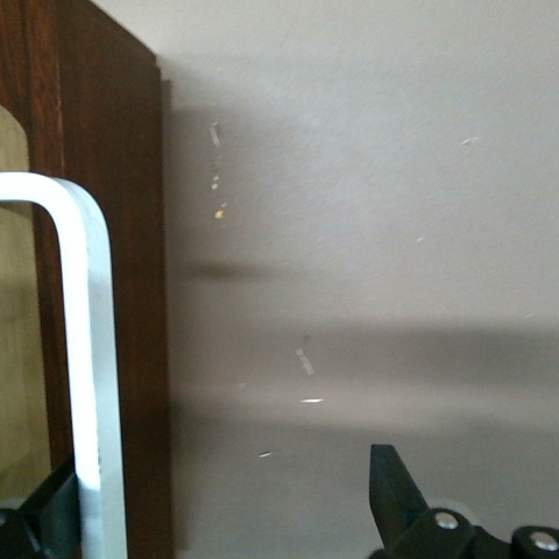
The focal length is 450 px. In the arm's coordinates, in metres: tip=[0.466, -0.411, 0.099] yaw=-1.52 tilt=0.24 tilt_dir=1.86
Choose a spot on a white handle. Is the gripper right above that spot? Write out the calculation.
White handle: at (72, 209)
Where the gripper would land: (291, 362)
Error right in the picture ≈ -0.034 m
Error up in the picture ≈ 0.089 m
Picture right, in the arm's axes = (cos(yaw), sin(yaw)) = (cos(-1.52), sin(-1.52)) = (0.051, -0.999)
Picture up, in the arm's axes = (-sin(yaw), cos(yaw)) = (0.999, 0.051)
Move = error right × picture right + error up × picture up = -0.034 × (0.051, -0.999) + 0.089 × (0.999, 0.051) = (0.087, 0.039) m
Target = tip + move = (0.466, -0.411) + (0.087, 0.039) = (0.553, -0.372) m
Distance to move = √(0.087² + 0.039²) = 0.095 m
Lined up (within 0.02 m)? 0.095 ≥ 0.02, so no
